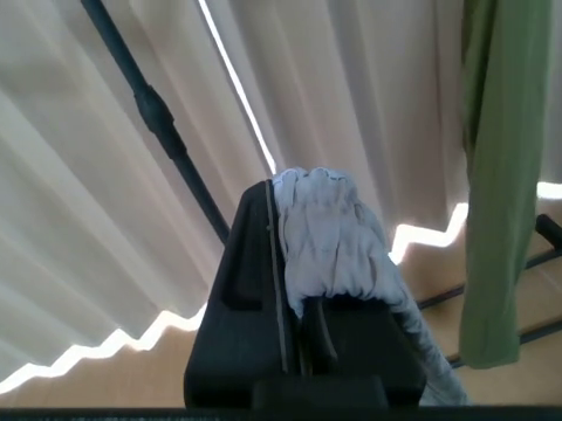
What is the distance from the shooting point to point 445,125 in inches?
29.36

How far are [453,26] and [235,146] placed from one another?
1.318 feet

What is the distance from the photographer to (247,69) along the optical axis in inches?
22.92

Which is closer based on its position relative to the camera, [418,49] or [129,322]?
[418,49]

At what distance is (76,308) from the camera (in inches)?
32.66

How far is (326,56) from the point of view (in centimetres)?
59.9

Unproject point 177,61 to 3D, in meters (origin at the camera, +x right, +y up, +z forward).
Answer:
(-0.152, 0.218, 0.545)

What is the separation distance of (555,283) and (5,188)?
1152 millimetres

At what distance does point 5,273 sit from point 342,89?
2.414 feet

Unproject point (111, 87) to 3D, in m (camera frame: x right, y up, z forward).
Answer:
(-0.255, 0.186, 0.554)

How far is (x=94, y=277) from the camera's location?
0.780 metres

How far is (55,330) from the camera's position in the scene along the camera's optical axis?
0.851 m

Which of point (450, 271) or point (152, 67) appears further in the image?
point (450, 271)

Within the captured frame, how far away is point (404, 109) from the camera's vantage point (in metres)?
0.702

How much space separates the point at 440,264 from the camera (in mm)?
999

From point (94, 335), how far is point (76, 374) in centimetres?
20.7

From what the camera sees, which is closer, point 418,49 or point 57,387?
point 418,49

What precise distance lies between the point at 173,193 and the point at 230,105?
19.9 centimetres

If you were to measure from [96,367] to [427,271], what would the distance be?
90.8 centimetres

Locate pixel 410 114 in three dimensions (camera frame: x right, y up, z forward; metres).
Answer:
(0.232, 0.175, 0.710)

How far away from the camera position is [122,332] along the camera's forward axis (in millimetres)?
918
